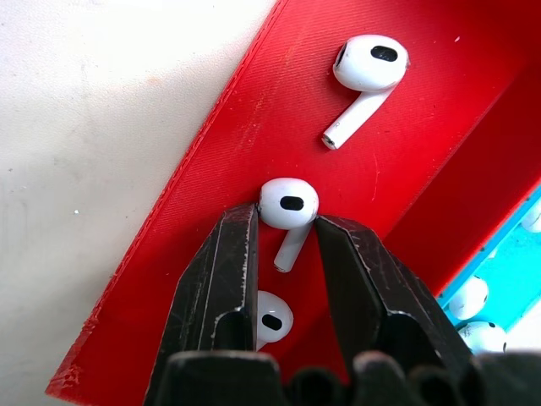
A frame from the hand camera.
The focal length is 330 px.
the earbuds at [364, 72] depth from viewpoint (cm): 8.2
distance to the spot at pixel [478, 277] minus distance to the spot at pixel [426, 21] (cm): 2.5
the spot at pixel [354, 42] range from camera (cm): 8.3
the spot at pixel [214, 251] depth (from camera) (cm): 7.0
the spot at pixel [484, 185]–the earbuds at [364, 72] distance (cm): 4.6
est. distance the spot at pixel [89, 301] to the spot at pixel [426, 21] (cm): 13.3
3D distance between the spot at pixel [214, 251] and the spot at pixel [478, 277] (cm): 9.9
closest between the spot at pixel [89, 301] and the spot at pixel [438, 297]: spot at pixel [438, 297]
